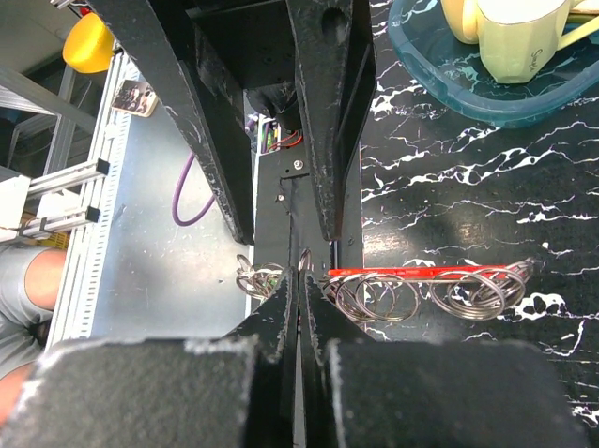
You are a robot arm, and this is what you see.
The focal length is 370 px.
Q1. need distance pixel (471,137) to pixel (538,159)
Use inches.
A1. 3 in

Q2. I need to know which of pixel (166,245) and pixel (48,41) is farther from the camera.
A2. pixel (48,41)

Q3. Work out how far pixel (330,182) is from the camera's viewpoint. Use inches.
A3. 5 in

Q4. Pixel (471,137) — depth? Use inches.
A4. 17 in

